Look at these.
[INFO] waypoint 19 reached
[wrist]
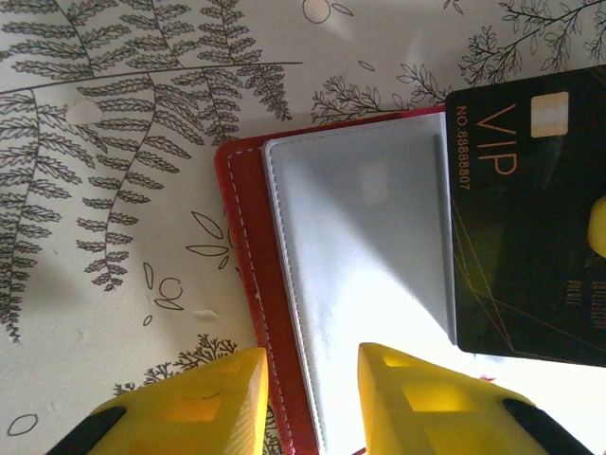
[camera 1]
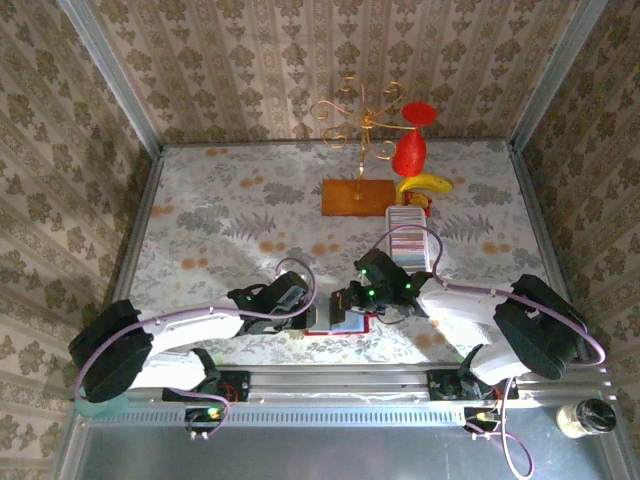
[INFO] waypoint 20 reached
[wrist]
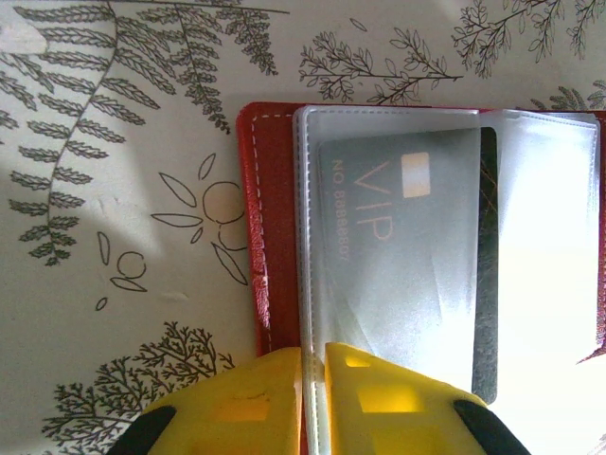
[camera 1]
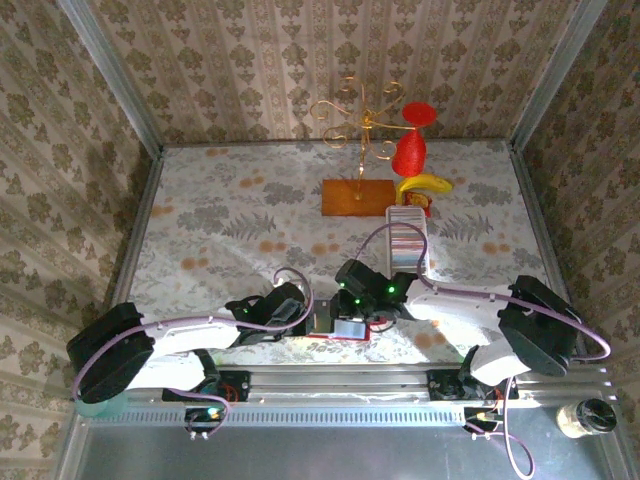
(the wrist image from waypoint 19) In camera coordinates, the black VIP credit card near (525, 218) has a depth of 9.9cm.
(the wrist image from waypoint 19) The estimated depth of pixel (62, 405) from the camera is 9.0cm.
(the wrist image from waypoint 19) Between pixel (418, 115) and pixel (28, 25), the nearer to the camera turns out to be pixel (28, 25).
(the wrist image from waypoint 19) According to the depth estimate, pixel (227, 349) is 10.4cm from the camera.
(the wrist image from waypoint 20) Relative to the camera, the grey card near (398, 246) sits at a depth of 9.8cm.
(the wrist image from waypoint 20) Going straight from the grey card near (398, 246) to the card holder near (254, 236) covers 3.8cm.
